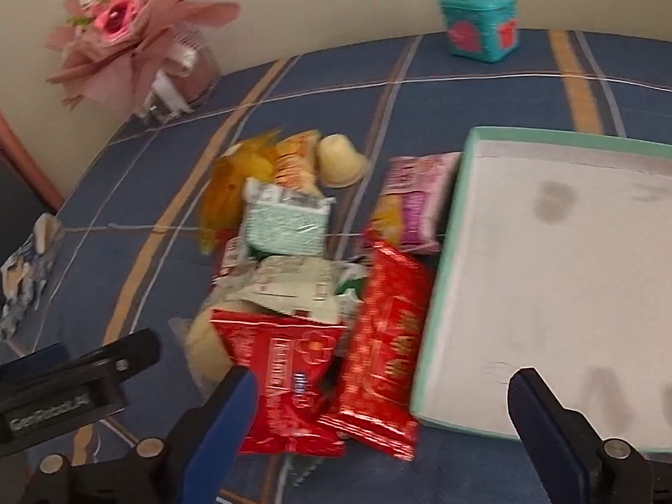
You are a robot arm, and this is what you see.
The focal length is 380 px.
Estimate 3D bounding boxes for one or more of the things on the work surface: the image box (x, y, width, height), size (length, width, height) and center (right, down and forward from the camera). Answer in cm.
red snack packet: [321, 241, 111, 220], [11.6, 3.9, 3.7], [3.2, 5.6, 21.1] cm

